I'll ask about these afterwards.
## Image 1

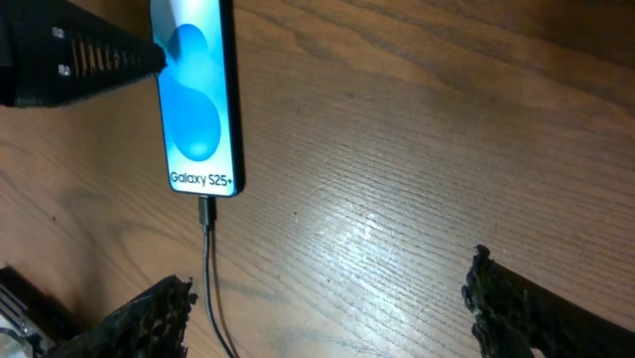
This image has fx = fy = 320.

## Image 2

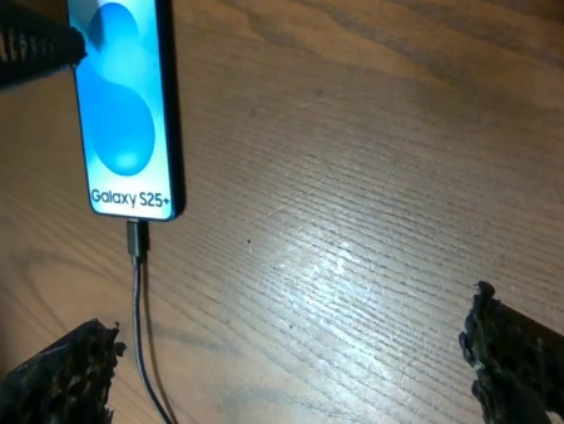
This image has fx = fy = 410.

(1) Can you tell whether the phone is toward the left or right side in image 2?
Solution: left
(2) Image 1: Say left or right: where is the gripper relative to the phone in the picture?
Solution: right
